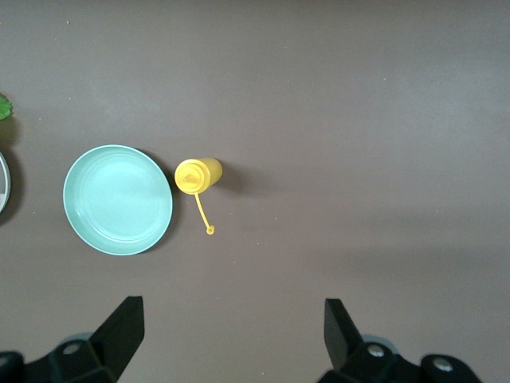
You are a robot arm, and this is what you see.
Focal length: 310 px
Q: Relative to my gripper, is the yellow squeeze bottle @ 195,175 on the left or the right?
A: left
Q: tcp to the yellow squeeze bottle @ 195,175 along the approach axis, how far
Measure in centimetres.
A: 24.5
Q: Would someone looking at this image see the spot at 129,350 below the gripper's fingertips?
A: yes
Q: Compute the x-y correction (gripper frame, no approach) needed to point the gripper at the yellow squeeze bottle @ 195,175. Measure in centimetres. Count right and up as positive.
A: [-6.6, 5.5]
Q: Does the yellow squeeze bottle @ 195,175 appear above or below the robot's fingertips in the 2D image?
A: above
